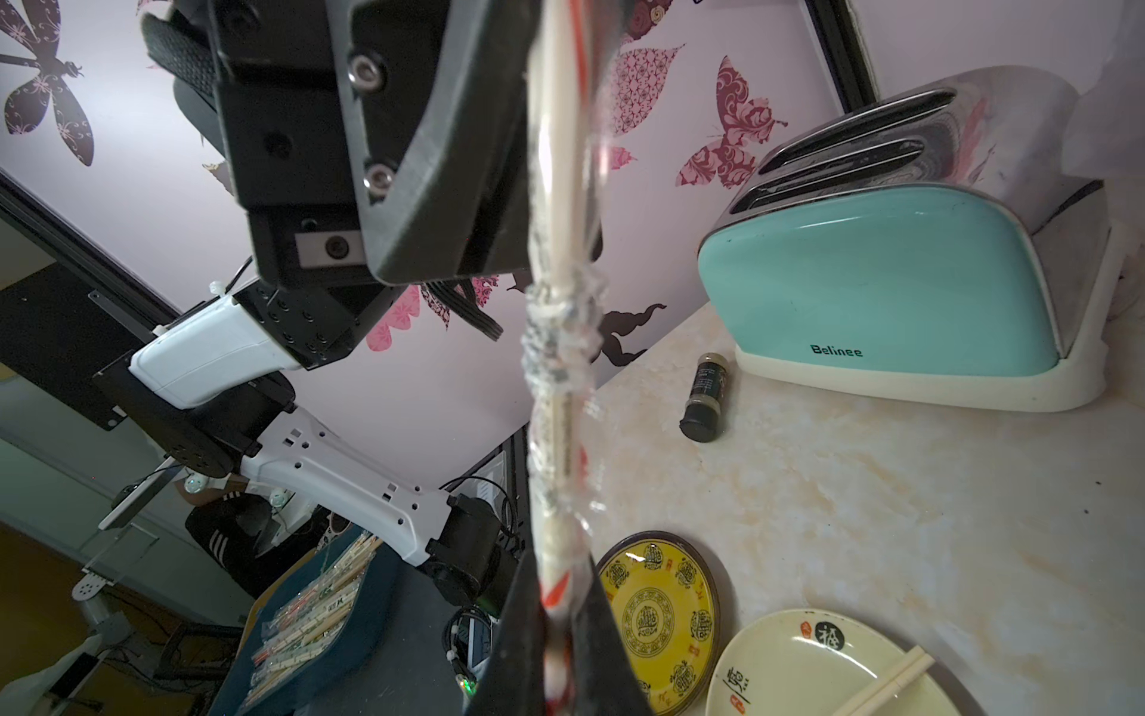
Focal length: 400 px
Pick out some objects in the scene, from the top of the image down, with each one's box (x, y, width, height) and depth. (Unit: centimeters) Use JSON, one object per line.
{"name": "turquoise toaster", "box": [698, 67, 431, 344], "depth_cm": 26.5}
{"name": "black spice bottle", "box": [680, 353, 49, 89], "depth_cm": 46.5}
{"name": "blue plastic bin", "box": [209, 527, 192, 189], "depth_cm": 59.7}
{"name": "yellow patterned plate", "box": [597, 532, 123, 184], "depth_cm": 38.5}
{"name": "cream plate", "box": [705, 609, 253, 107], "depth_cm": 28.7}
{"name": "wooden chopstick", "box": [833, 646, 101, 70], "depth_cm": 24.3}

